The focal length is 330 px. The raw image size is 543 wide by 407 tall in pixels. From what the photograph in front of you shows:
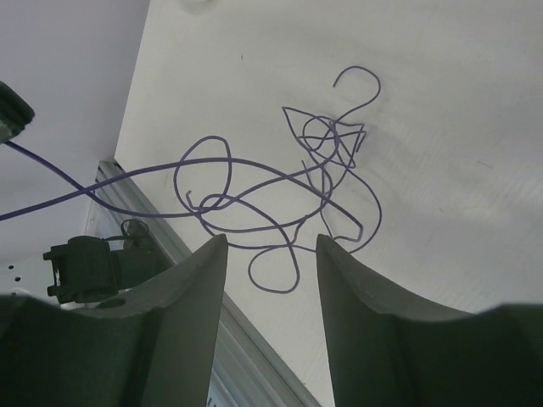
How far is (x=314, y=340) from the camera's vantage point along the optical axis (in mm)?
334

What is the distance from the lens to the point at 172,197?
517 millimetres

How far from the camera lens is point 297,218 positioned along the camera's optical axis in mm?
348

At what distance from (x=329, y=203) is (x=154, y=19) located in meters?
0.47

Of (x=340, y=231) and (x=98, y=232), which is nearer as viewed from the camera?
(x=340, y=231)

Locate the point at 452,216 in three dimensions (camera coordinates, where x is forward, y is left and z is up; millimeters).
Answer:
(249, -136, -7)

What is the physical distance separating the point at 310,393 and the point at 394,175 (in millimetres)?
235

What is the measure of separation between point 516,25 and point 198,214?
0.39m

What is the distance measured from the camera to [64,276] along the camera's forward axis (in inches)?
16.72

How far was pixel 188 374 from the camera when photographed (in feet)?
0.28

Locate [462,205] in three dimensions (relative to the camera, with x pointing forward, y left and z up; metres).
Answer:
(0.244, -0.141, 0.002)

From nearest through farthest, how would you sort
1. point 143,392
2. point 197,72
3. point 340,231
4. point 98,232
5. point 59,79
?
point 143,392 < point 340,231 < point 197,72 < point 59,79 < point 98,232

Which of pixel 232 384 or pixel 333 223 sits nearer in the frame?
pixel 333 223

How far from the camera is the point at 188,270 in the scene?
0.334 feet

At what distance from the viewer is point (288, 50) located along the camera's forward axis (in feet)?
1.17

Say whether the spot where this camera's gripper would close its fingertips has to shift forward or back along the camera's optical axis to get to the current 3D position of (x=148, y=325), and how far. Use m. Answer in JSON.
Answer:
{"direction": "back", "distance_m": 0.090}

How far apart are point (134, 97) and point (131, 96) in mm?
13

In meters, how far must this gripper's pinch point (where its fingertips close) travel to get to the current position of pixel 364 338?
0.08

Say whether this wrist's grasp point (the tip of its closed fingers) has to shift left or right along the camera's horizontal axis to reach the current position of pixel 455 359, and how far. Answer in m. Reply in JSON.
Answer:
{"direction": "right", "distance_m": 0.026}

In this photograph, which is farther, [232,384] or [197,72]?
[197,72]

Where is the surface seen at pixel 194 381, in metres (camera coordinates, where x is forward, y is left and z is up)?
(0.094, 0.022, -0.050)

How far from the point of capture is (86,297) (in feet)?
1.44

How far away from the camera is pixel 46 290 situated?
0.41 m

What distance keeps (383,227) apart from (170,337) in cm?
24.4

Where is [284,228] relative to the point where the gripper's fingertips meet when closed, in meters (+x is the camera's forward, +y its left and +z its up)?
(0.210, -0.014, -0.005)

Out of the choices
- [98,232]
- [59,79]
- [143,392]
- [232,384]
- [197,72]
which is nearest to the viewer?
[143,392]

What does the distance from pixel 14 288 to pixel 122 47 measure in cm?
47.3
